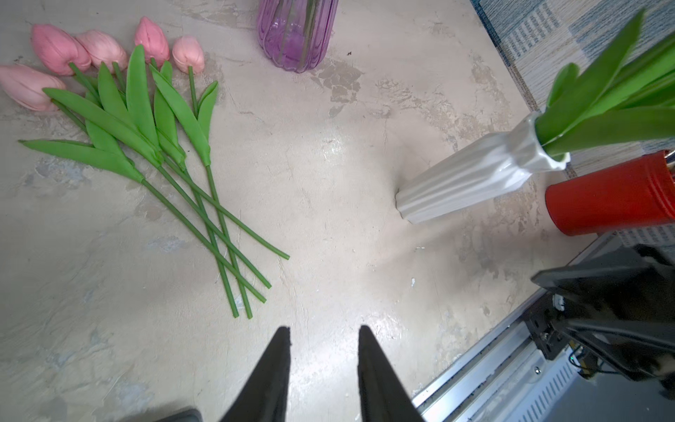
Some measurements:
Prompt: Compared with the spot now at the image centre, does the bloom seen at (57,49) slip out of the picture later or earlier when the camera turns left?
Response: Later

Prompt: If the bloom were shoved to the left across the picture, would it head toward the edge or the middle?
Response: The edge

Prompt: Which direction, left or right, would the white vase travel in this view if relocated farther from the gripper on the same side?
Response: Right

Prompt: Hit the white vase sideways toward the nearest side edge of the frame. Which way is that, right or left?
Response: Right

